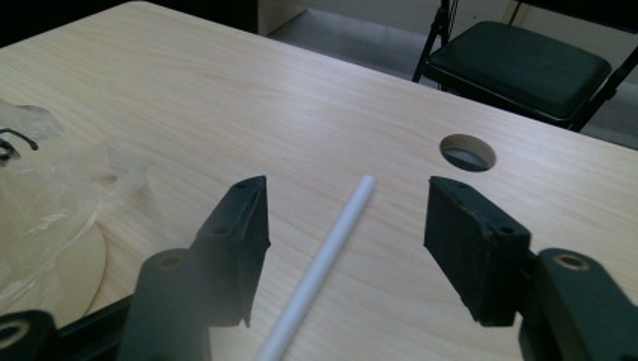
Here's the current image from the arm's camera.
Does the spot at column 291, row 328 or the straw seen at column 331, row 244 sit farther from the camera?
A) the spot at column 291, row 328
B) the straw seen at column 331, row 244
Answer: B) the straw seen at column 331, row 244
Give the depth of the spot at column 626, row 254 relative to the camera.
A) 52 cm
B) 23 cm
C) 78 cm
D) 34 cm
Answer: B) 23 cm
how far apart the straw seen at column 331, row 244 and the spot at column 411, row 236
A) 1 cm
B) 6 cm
C) 3 cm
D) 2 cm
Answer: B) 6 cm
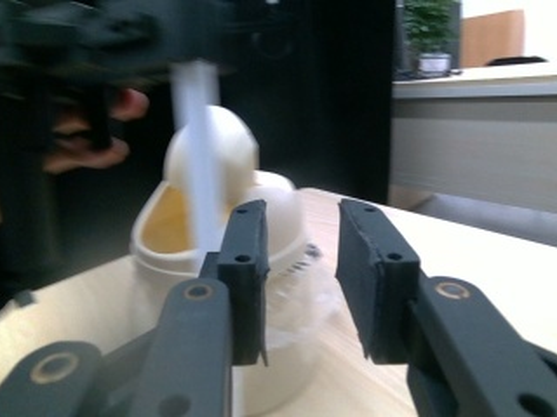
Does the spot at column 538, row 261 or the spot at column 291, row 311 sit farther from the camera?
A) the spot at column 538, row 261
B) the spot at column 291, row 311
Answer: A) the spot at column 538, row 261
Give the depth of the spot at column 465, row 169 relative to the camera.
A) 882 cm
B) 283 cm
C) 160 cm
D) 499 cm
Answer: C) 160 cm
how far apart the spot at column 380, row 37 and the spot at column 434, row 339
A) 96 cm
B) 312 cm
C) 142 cm
D) 210 cm
Answer: C) 142 cm
